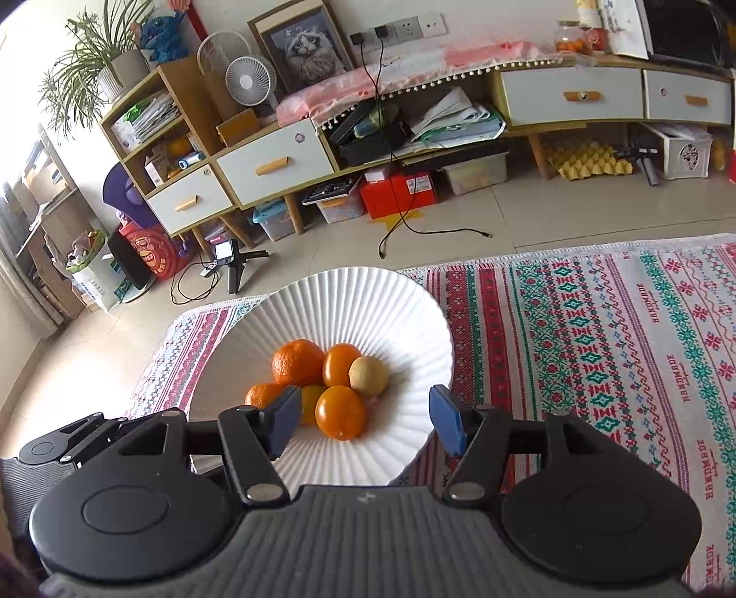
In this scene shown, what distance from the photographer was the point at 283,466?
0.16 metres

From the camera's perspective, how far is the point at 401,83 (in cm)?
58.3

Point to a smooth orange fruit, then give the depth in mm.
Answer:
(342,412), 154 mm

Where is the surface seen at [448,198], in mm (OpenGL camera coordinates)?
(201, 282, -787)

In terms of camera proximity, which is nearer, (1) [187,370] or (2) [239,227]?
(1) [187,370]

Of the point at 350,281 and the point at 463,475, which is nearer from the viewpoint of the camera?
the point at 463,475

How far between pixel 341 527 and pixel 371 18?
37.43 inches

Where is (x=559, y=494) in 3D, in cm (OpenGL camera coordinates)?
(3.5, -3.3, -4.9)

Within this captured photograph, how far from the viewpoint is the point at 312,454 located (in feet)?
0.53

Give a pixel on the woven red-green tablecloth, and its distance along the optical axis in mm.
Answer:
[598,345], 154 mm

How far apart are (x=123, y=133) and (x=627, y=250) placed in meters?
1.10

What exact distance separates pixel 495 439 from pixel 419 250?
65.1cm

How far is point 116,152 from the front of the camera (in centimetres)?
71.0

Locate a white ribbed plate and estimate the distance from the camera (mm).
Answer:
[414, 322], 177 mm

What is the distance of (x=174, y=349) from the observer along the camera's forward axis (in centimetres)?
30.0

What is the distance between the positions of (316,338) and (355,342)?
28 millimetres

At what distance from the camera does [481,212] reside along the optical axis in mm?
709

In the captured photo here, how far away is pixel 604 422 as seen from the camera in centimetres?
12.5

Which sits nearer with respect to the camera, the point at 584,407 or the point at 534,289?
the point at 584,407

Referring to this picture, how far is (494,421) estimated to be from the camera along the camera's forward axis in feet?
0.27
